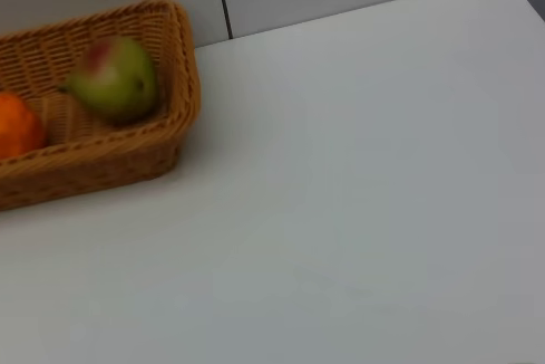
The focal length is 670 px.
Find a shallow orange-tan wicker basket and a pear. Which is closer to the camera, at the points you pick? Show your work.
Shallow orange-tan wicker basket: at (90, 155), depth ≈ 49.4 cm
Pear: at (115, 83), depth ≈ 54.8 cm
Depths: 49.4 < 54.8
Closer to the camera: shallow orange-tan wicker basket
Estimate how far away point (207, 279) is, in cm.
47.5
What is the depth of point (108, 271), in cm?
50.0
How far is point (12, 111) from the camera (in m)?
0.54
